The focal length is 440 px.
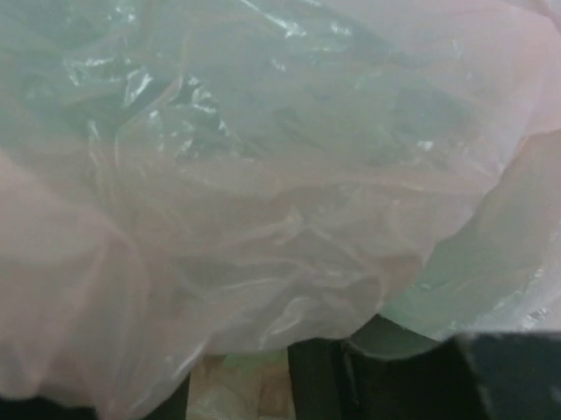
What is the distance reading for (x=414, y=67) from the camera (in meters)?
0.188

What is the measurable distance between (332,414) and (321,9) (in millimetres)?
174

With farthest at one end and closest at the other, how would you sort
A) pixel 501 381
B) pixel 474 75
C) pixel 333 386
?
pixel 474 75
pixel 333 386
pixel 501 381

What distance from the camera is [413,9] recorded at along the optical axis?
0.197 meters

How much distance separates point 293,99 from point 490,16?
9.9 centimetres

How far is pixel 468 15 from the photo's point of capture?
0.654ft

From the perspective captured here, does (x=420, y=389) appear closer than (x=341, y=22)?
Yes

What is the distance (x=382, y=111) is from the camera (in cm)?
17.9

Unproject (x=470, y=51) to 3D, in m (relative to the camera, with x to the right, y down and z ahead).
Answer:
(0.080, -0.067, 0.191)

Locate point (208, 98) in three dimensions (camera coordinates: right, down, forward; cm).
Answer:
(-3.1, -4.7, 18.2)

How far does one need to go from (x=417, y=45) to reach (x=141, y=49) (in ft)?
0.390

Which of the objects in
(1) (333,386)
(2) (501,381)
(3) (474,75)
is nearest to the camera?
(2) (501,381)

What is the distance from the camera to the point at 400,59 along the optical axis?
18.9 cm

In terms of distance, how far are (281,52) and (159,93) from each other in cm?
5.5

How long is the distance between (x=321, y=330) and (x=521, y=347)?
0.050 metres

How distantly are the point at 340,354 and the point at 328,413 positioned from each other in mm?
14

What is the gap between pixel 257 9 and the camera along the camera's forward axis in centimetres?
19.4

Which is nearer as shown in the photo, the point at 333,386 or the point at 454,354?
the point at 454,354

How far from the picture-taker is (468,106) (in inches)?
7.16

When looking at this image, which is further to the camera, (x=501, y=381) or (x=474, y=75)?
(x=474, y=75)

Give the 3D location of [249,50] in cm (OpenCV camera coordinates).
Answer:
(-1.4, -7.0, 18.9)

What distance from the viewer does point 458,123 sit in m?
0.179

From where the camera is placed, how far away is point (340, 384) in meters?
0.063
